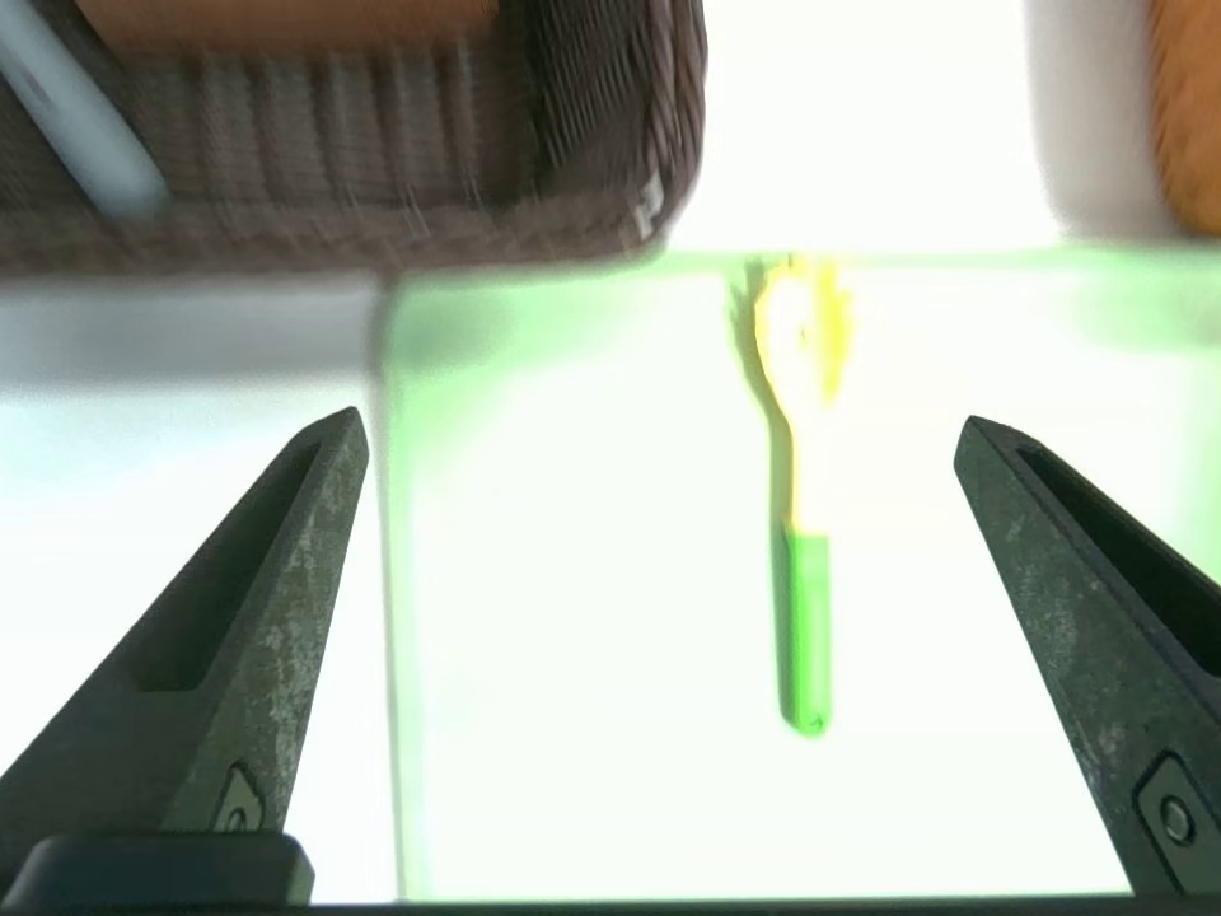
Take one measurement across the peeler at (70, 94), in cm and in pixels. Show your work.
True size ≈ 2.2 cm
Opposite edges: (34, 121), (91, 79)
Apparent size = √((91 - 34)² + (121 - 79)²) = 71 px
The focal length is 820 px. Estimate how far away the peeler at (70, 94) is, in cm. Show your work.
Distance = focal length × true size / apparent size = 820 × 2.2 / 71 = 25.4 cm
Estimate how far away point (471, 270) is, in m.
0.213
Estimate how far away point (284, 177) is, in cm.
28.7
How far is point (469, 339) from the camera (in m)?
0.300
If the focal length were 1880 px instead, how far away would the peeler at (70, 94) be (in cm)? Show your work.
Distance = focal length × true size / apparent size = 1880 × 2.2 / 71 = 58.3 cm
